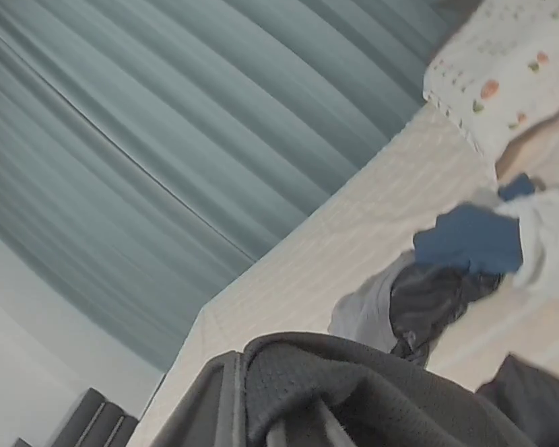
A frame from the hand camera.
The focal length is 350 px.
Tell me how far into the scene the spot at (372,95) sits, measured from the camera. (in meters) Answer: ~1.464 meters
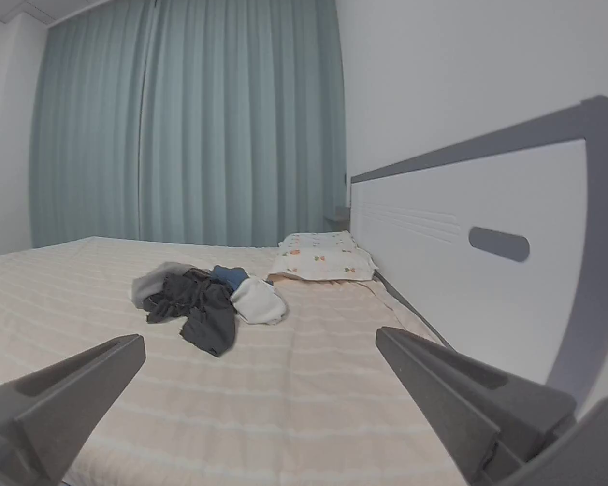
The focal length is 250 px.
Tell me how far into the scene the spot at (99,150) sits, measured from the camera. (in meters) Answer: ~1.691 meters
